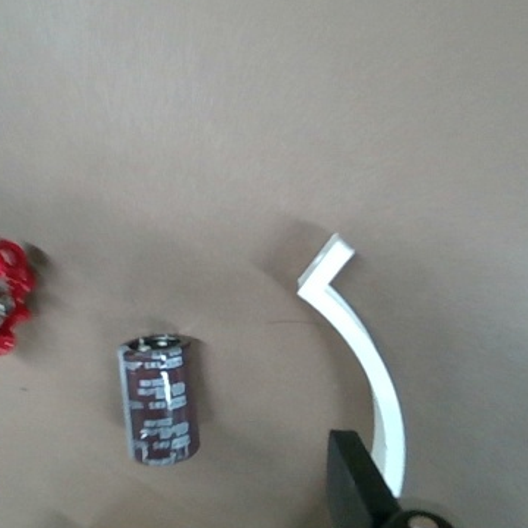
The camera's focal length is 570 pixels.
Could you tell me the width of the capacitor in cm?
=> Roughly 2.7 cm
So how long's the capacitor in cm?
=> Roughly 5.2 cm
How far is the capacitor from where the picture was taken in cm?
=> Roughly 22.3 cm
